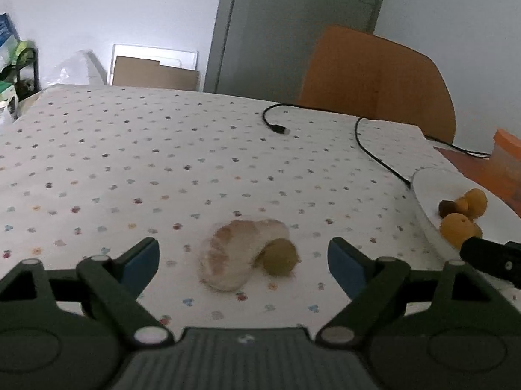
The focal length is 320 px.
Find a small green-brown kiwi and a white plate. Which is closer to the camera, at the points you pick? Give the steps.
Small green-brown kiwi: pixel (280, 258), depth ≈ 22.3 cm
White plate: pixel (505, 218), depth ≈ 32.0 cm
Depths: 22.3 < 32.0
Closer: small green-brown kiwi
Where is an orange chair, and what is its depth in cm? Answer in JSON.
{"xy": [377, 82], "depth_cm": 76.2}
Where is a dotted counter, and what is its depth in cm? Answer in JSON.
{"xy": [119, 172], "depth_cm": 29.3}
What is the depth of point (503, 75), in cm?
78.7
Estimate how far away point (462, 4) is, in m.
0.941
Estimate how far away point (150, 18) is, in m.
1.460
